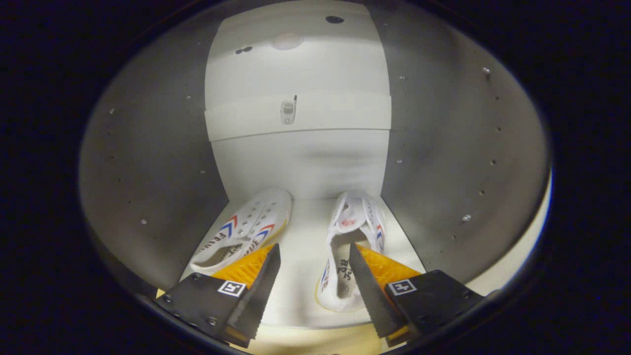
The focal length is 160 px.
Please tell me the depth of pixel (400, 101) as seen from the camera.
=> 20cm
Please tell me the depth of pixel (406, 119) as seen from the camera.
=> 20cm
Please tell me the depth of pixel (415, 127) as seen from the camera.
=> 18cm
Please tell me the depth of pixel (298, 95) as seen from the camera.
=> 23cm
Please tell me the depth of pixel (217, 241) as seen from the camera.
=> 18cm
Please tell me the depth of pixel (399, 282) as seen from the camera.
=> 7cm
